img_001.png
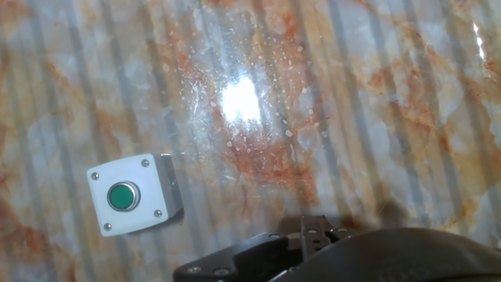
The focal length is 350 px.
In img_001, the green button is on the left.
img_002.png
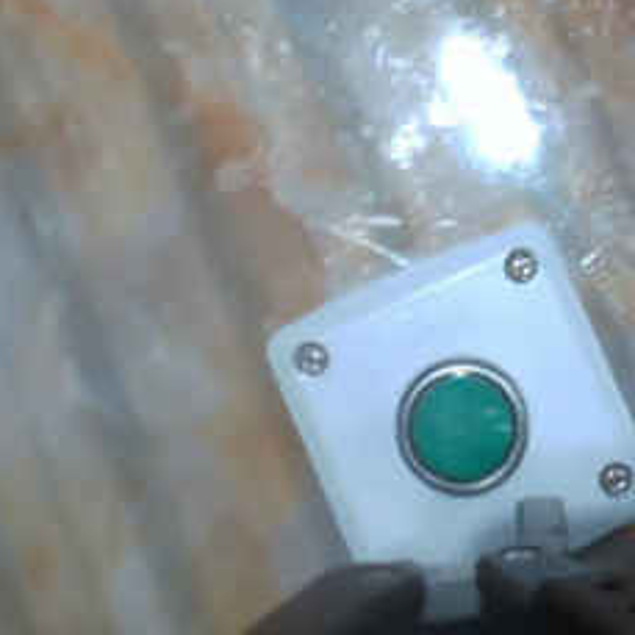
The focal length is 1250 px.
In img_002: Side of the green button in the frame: right.
